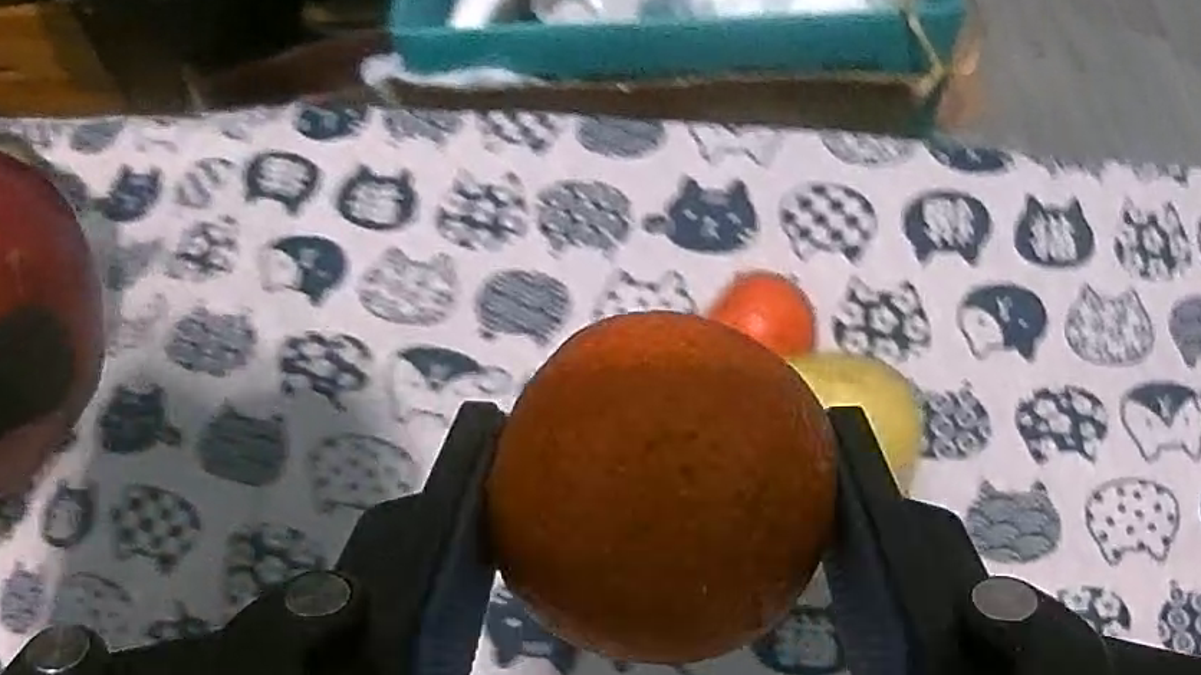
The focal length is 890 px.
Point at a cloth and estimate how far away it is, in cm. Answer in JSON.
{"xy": [1187, 418], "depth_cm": 32.5}
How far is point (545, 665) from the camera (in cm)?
28.5
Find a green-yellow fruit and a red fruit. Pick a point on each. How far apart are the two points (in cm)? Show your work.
Green-yellow fruit: at (844, 379), depth ~ 29.0 cm
Red fruit: at (764, 308), depth ~ 32.8 cm
Offset across the image ~ 3.0 cm
Depth offset = 32.8 - 29.0 = 3.8 cm
Distance = sqrt(offset across the image**2 + depth offset**2) = sqrt(3.0**2 + 3.8**2) = 4.8 cm
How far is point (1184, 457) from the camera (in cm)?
31.5
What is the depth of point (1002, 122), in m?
0.936
